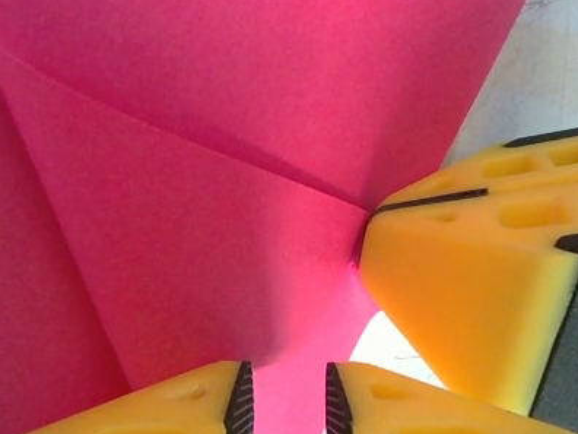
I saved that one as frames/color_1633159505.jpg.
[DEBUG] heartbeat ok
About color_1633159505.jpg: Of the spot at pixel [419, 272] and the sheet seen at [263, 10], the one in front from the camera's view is the sheet seen at [263, 10].
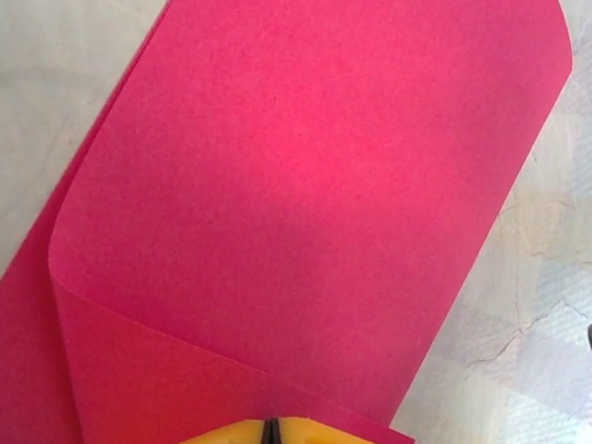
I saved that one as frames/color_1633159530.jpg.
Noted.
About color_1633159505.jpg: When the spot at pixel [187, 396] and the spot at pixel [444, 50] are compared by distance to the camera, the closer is the spot at pixel [187, 396].
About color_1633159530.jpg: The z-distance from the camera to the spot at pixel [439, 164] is 11.1 cm.
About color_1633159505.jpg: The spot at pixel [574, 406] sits 8.6 cm from the camera.
